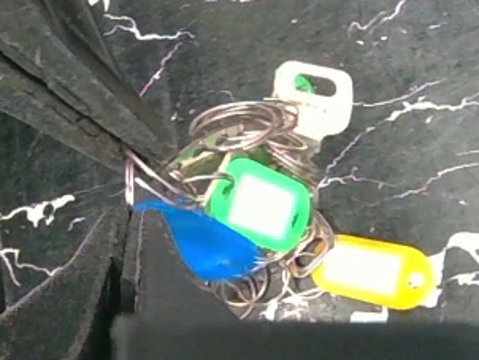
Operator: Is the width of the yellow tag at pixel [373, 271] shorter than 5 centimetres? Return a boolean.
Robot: True
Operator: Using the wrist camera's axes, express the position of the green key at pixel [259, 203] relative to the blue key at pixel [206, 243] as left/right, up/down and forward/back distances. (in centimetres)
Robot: Right 1.4 centimetres, up 1.0 centimetres, forward 0.6 centimetres.
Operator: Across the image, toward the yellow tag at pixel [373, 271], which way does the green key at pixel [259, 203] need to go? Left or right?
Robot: Right.
